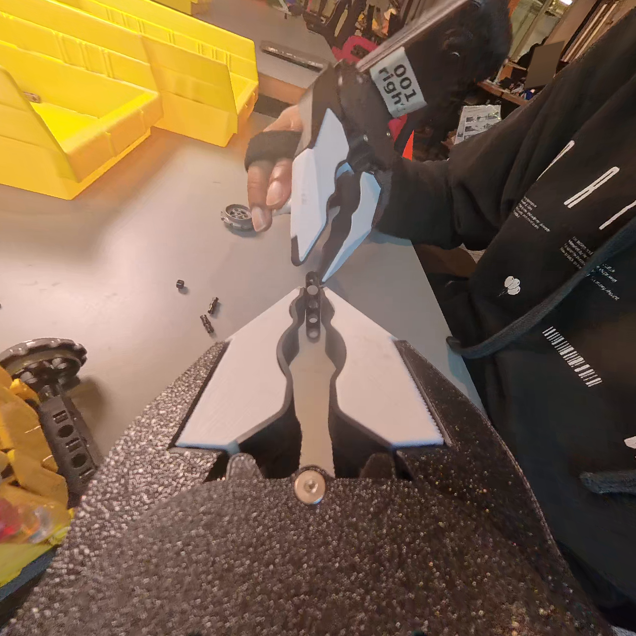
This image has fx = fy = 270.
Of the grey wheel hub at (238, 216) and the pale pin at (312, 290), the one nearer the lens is the pale pin.
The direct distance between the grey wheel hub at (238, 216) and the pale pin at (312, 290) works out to 20.5cm.
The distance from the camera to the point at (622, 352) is 17.6cm.
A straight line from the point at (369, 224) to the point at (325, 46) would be 130.7cm long.
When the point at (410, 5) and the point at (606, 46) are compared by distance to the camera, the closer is the point at (606, 46).
